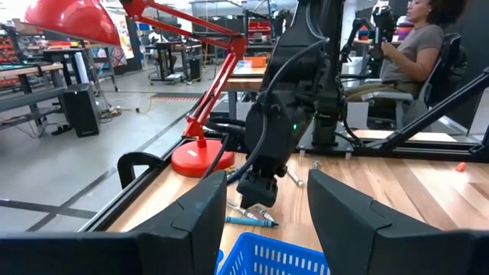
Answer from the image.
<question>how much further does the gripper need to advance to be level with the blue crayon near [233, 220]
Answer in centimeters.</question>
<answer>23.4</answer>
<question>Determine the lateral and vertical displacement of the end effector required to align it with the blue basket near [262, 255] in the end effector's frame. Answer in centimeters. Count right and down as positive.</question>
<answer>(0.9, 17.9)</answer>
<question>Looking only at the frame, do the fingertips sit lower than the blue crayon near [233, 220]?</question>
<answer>no</answer>
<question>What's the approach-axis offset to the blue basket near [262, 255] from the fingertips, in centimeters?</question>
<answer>13.7</answer>
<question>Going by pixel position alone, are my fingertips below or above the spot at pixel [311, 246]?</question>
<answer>above</answer>
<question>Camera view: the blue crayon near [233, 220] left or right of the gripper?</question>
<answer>left</answer>
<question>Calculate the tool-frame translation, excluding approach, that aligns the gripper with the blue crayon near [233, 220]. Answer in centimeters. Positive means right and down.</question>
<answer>(-3.1, 20.4)</answer>
